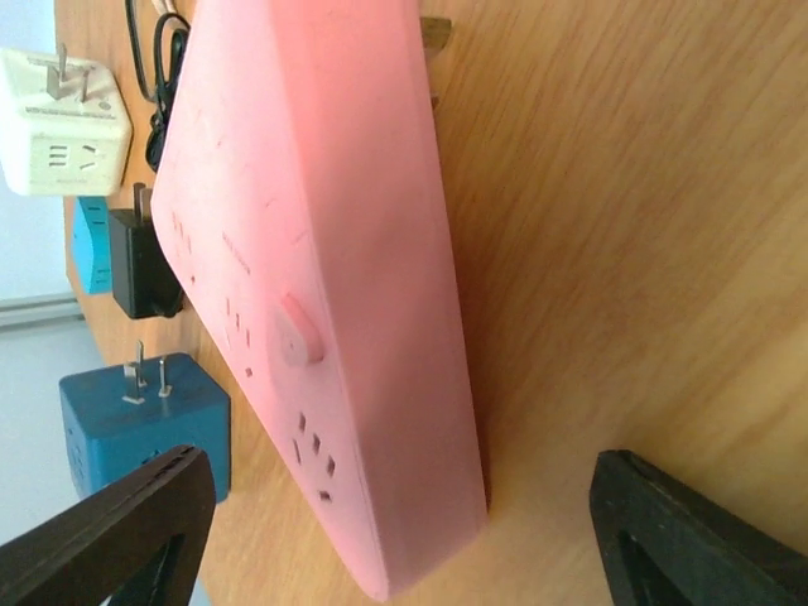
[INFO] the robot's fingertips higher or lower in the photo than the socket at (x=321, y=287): lower
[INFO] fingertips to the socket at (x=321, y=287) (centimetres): 4.0
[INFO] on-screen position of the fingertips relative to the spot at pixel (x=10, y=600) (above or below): above
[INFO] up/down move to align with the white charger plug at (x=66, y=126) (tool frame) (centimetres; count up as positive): 4.2
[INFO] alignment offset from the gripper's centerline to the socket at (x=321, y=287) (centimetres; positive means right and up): [-1.4, 3.6]
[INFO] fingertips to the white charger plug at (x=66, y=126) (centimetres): 26.5
